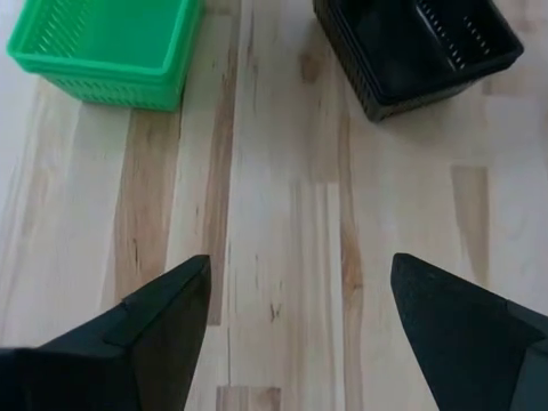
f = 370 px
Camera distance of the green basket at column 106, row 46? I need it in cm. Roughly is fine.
Approximately 33 centimetres.

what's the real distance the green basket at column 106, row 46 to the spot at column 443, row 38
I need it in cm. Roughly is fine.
Approximately 31 centimetres.

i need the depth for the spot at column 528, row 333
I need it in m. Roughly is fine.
Approximately 0.06 metres.

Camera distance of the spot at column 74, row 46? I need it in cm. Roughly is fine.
Approximately 31 centimetres.

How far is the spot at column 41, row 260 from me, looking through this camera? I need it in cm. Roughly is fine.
Approximately 28 centimetres.

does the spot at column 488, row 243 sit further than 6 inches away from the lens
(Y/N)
Y.

